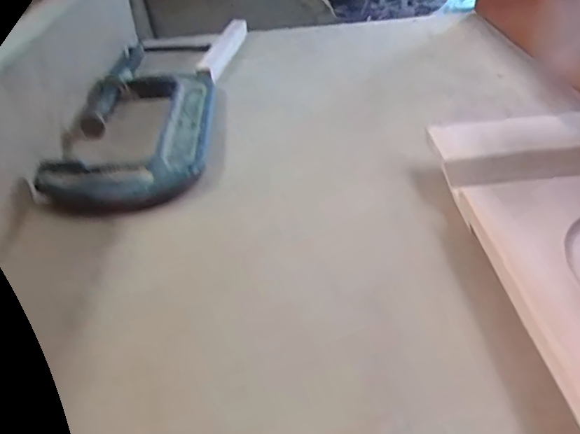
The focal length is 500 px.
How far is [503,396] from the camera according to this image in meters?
0.227

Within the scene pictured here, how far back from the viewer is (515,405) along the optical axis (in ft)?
0.730

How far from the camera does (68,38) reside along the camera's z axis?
0.684 m

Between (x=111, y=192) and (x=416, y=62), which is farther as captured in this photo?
(x=416, y=62)

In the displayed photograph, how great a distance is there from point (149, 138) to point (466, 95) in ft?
1.049

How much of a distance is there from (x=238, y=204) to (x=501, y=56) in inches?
14.02

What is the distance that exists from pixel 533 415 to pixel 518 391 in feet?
0.043

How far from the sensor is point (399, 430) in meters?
0.220

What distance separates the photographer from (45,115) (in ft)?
1.339

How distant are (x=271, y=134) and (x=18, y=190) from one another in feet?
0.679

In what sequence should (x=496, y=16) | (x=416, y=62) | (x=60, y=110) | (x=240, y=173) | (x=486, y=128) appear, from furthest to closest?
(x=496, y=16) → (x=416, y=62) → (x=60, y=110) → (x=240, y=173) → (x=486, y=128)

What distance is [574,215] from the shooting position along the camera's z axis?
10.57 inches

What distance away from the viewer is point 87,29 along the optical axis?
68.5cm

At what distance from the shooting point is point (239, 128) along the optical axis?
44.4 cm

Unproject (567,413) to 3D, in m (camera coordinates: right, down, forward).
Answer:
(0.120, 0.085, 0.213)

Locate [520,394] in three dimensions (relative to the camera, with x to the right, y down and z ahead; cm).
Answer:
(10.5, 8.1, 22.6)

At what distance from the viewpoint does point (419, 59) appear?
575 millimetres

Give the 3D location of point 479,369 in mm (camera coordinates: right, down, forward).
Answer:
(93, 75, 242)

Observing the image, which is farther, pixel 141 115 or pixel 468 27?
pixel 468 27

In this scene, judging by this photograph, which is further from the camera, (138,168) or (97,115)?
(97,115)

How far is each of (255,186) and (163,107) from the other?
20.4 centimetres

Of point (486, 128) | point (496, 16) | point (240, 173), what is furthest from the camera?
point (496, 16)

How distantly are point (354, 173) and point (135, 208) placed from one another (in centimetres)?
16.7
